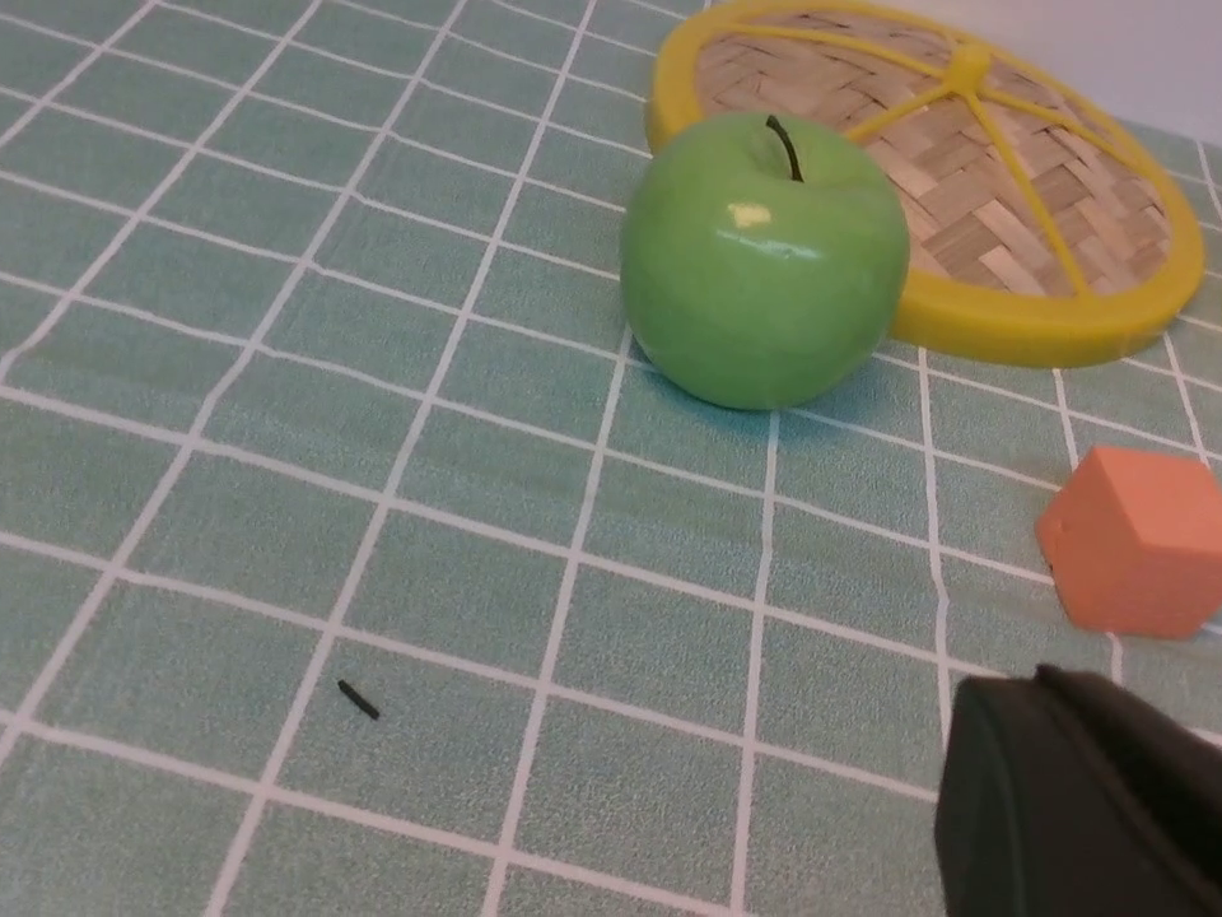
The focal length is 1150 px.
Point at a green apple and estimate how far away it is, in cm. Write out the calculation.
Position in the image: (763, 246)
Edges: (722, 406), (799, 118)
Apparent size = √((799 - 722)² + (406 - 118)²) = 298 px
Actual size ≈ 8.2 cm
Depth = focal length · actual size / apparent size = 1150 · 8.2 / 298 = 31.6 cm
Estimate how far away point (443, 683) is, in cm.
24.9
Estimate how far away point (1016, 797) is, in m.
0.09
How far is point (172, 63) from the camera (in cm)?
39.9
